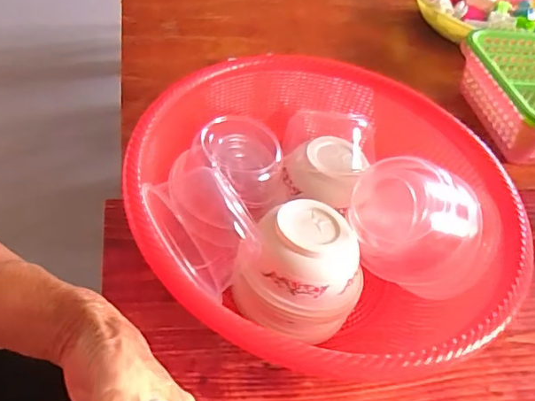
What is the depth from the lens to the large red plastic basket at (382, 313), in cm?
48.7
